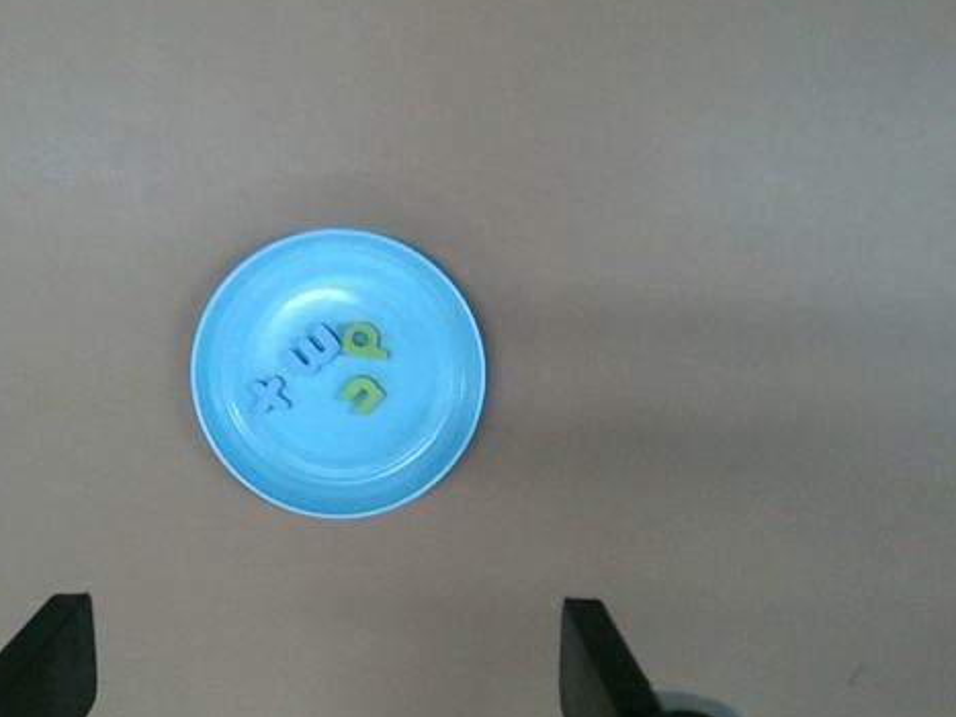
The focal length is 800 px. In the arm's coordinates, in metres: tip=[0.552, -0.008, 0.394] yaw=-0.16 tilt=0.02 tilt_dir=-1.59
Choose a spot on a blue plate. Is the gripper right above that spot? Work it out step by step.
Blue plate: pixel (336, 349)
Where the gripper would land: (361, 371)
Offset right in the image ≈ -0.016 m
Offset up in the image ≈ 0.016 m
Image right, in the arm's axes = (cos(yaw), sin(yaw)) = (cos(-0.16), sin(-0.16)) = (0.987, -0.159)
Image up, in the arm's axes = (-sin(yaw), cos(yaw)) = (0.159, 0.987)
Move = offset right · image right + offset up · image up = -0.016 · (0.987, -0.159) + 0.016 · (0.159, 0.987) = (-0.013, 0.018) m
Goal = tip + move = (0.552, -0.008) + (-0.013, 0.018) = (0.539, 0.010) m
Distance to move = √((-0.013)² + 0.018²) = 0.022 m
Lined up (within 0.02 m)? 0.022 ≥ 0.02, so no
